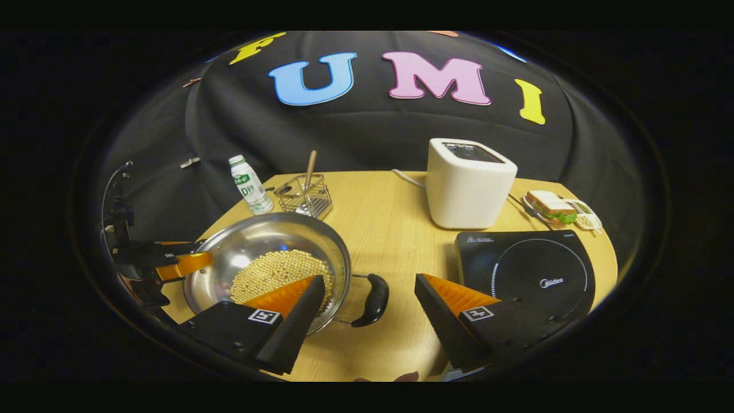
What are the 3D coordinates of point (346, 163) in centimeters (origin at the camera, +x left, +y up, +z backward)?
(8.5, 26.4, -67.3)

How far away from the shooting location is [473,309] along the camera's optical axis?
68 millimetres

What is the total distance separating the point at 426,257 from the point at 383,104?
0.55 m

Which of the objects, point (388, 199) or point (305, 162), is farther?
point (305, 162)

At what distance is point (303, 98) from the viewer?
1.525 feet

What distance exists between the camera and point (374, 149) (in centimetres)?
60.5

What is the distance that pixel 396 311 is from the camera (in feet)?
0.63

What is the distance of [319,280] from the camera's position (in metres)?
0.13

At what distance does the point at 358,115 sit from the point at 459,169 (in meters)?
0.49

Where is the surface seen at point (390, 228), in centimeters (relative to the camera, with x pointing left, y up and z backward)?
(-4.3, -1.6, -32.8)

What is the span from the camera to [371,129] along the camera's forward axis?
1.779 feet

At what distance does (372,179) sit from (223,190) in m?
0.77

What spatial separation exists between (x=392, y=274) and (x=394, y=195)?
238mm

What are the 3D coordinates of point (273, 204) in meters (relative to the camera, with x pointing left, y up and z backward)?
(0.280, 0.053, -0.459)

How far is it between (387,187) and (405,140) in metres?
0.25

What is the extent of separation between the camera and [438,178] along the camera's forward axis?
265 millimetres

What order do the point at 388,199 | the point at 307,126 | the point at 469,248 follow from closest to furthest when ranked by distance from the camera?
the point at 469,248, the point at 388,199, the point at 307,126

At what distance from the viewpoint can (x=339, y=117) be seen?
525 mm

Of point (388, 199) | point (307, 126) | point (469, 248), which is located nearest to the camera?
point (469, 248)

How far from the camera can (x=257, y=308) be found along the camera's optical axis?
0.230 feet

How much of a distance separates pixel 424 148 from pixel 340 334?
0.65 metres

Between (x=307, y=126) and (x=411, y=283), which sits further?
(x=307, y=126)
